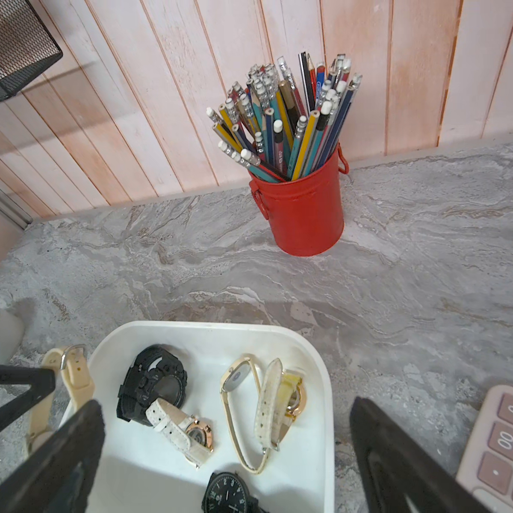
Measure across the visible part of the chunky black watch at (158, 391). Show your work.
True size: about 7.2 cm
Endpoints: (126, 375), (182, 403)
Apparent size = sqrt((182 - 126)^2 + (403 - 375)^2) = 63 px
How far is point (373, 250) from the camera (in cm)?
33.5
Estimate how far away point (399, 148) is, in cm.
42.1
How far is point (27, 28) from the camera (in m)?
0.369
